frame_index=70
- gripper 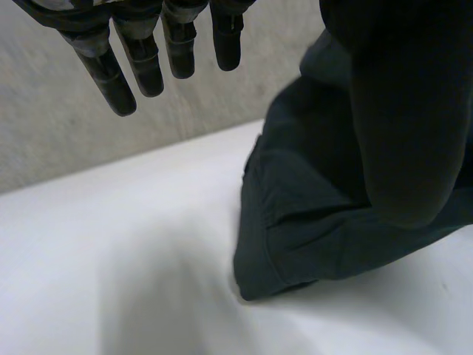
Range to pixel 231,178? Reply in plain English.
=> The estimated depth of pixel 231,178 from the camera is 0.499 m.
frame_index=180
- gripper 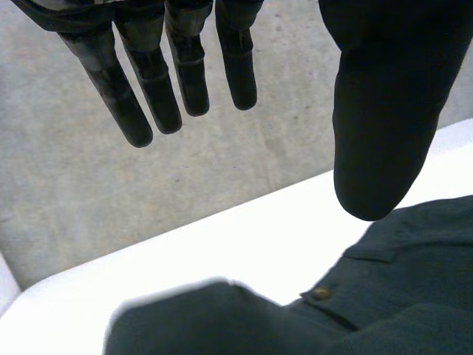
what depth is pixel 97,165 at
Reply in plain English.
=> Pixel 97,165 is at a depth of 0.584 m.
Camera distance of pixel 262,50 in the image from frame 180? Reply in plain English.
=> The estimated depth of pixel 262,50 in the image from frame 180 from the camera is 0.645 m.
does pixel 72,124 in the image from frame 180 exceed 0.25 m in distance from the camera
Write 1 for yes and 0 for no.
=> 1
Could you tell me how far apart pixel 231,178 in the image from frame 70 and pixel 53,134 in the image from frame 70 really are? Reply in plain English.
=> Taking depth into account, pixel 231,178 in the image from frame 70 and pixel 53,134 in the image from frame 70 are 0.359 m apart.
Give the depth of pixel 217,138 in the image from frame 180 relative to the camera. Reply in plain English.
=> Looking through the camera, pixel 217,138 in the image from frame 180 is about 0.646 m away.
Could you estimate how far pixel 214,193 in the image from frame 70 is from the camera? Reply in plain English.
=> Measured from the camera, pixel 214,193 in the image from frame 70 is 0.462 m away.
